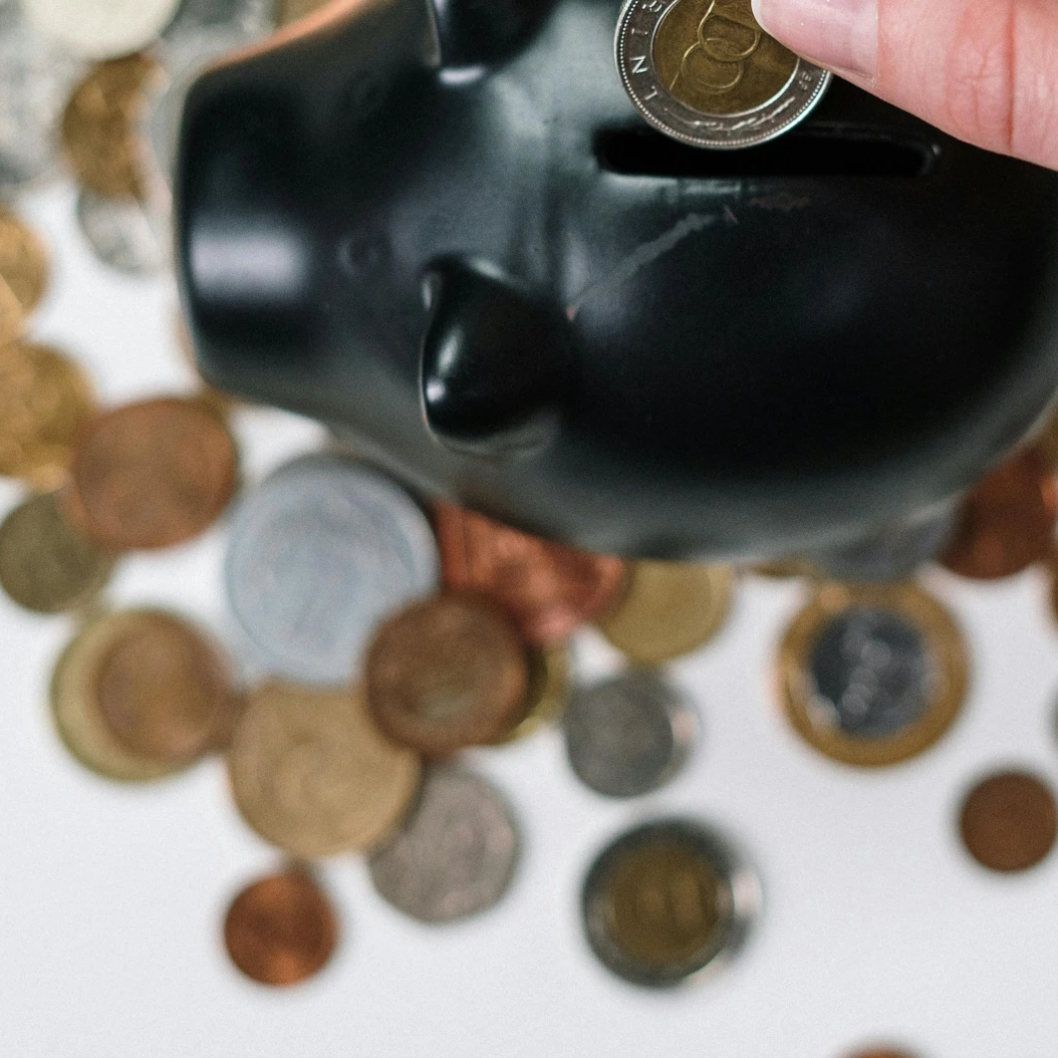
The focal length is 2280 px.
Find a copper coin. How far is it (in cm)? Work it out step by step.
Position in the image: (525, 572)
Edge pixels: (431, 527), (607, 610)
Size in the image = sqrt((607 - 431)^2 + (610 - 527)^2) = 195 px
Physical size: about 2.7 cm
Distance from the camera = focal length * physical size / size in the image = 2280 * 2.7 / 195 = 31.6 cm
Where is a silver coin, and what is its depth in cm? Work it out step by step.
Position in the image: (324, 565)
Edge pixels: (275, 670), (369, 469)
Size in the image = sqrt((369 - 275)^2 + (670 - 469)^2) = 222 px
Physical size: about 3.1 cm
Distance from the camera = focal length * physical size / size in the image = 2280 * 3.1 / 222 = 31.8 cm
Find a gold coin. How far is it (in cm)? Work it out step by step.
Position in the image: (317, 771)
Edge pixels: (237, 721), (401, 820)
Size in the image = sqrt((401 - 237)^2 + (820 - 721)^2) = 192 px
Physical size: about 2.7 cm
Distance from the camera = focal length * physical size / size in the image = 2280 * 2.7 / 192 = 32.1 cm
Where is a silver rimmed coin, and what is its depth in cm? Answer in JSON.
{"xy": [710, 55], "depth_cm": 23.6}
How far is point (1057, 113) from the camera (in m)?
0.22
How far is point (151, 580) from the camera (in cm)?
32.5
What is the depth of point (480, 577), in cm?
31.6
